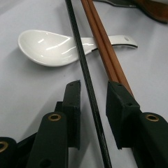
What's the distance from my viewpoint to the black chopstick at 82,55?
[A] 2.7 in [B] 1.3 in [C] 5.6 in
[C] 5.6 in

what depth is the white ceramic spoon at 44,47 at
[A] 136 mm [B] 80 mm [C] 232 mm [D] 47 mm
[A] 136 mm

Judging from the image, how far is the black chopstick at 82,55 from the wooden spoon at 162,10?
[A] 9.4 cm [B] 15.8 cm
[B] 15.8 cm

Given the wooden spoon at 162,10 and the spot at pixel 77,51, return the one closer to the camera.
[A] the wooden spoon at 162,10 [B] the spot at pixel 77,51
[B] the spot at pixel 77,51

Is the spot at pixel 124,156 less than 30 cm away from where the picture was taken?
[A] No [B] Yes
[B] Yes

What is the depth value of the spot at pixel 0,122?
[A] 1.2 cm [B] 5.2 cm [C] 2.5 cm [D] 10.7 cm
[D] 10.7 cm

